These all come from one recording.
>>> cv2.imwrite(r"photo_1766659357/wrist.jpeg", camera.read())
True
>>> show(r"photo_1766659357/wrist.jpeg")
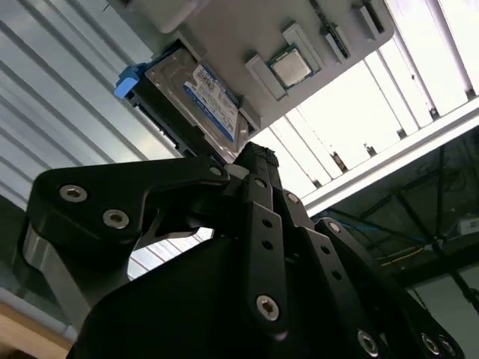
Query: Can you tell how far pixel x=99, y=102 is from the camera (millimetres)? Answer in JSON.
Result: {"answer_mm": 354}
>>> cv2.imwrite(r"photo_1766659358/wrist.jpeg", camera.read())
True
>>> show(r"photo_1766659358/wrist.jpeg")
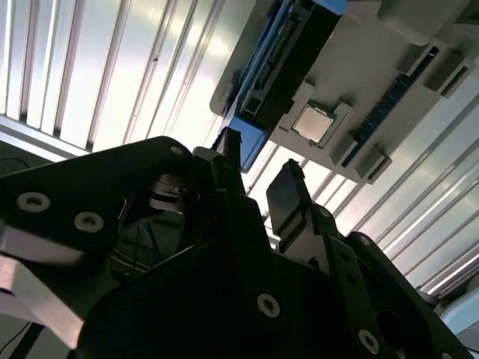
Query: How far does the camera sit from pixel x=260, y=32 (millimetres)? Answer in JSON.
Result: {"answer_mm": 276}
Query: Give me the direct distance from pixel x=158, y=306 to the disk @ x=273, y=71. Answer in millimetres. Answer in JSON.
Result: {"answer_mm": 130}
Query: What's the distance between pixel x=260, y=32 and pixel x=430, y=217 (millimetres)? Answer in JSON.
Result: {"answer_mm": 319}
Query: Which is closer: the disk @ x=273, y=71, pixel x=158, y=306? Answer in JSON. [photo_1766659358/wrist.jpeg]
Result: {"answer": "pixel x=158, y=306"}
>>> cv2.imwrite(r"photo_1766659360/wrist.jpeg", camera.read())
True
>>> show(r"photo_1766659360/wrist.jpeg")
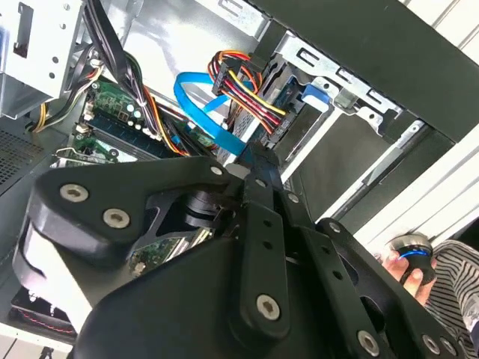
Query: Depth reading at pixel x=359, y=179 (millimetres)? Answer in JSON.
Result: {"answer_mm": 199}
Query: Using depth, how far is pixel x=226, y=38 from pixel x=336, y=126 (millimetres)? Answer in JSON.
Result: {"answer_mm": 148}
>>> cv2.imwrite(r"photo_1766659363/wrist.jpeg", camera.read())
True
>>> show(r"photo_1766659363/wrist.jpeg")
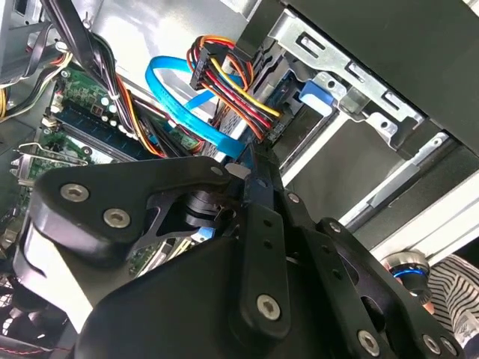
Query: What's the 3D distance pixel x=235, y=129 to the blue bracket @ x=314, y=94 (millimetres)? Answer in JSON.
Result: {"answer_mm": 54}
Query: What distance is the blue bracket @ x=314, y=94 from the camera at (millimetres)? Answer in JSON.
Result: {"answer_mm": 139}
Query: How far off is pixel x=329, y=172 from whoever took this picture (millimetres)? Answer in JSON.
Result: {"answer_mm": 250}
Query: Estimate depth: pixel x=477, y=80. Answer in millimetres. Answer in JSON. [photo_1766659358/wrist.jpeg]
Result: {"answer_mm": 297}
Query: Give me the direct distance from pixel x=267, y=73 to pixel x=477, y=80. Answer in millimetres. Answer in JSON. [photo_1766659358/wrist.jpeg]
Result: {"answer_mm": 270}
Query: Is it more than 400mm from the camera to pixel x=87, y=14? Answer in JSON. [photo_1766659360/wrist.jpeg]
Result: {"answer": false}
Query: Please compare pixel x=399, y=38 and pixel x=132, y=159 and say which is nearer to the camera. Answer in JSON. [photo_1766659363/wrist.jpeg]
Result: {"answer": "pixel x=399, y=38"}
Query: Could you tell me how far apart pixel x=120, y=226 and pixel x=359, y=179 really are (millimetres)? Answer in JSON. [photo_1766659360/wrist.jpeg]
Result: {"answer_mm": 169}
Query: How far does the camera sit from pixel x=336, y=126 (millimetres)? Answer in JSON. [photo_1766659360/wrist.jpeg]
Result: {"answer_mm": 307}
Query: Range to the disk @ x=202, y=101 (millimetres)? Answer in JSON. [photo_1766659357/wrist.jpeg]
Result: {"answer_mm": 237}
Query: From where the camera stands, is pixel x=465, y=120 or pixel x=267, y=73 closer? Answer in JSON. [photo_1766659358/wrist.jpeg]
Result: {"answer": "pixel x=267, y=73"}
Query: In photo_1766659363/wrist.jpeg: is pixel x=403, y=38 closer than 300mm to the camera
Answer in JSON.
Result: {"answer": true}
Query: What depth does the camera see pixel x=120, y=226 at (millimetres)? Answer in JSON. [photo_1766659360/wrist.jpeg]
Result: {"answer_mm": 72}
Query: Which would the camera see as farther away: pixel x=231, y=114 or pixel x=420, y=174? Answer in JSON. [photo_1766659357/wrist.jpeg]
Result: {"answer": "pixel x=420, y=174"}
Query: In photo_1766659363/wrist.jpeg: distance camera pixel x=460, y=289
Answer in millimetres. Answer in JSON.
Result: {"answer_mm": 623}
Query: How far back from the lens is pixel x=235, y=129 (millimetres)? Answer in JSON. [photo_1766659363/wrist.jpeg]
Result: {"answer_mm": 176}
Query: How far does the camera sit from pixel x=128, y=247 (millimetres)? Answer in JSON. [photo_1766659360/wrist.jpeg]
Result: {"answer_mm": 71}
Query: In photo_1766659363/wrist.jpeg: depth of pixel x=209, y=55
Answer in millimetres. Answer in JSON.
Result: {"answer_mm": 142}
